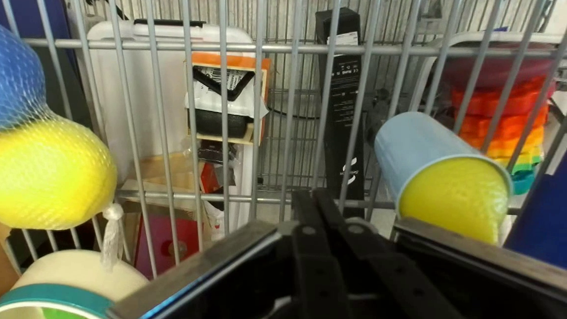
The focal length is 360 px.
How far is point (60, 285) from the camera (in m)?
0.243
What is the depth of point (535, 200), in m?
0.217
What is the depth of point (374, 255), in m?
0.107
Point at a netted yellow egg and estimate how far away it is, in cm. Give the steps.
Location: (43, 171)
Edge pixels: (23, 124), (61, 229)
Span in pixels = sqrt((61 - 23)^2 + (229 - 124)^2) = 112 px
Real span: about 6.2 cm
Distance from the camera = focal length * real span / span in pixels = 360 * 6.2 / 112 = 19.9 cm
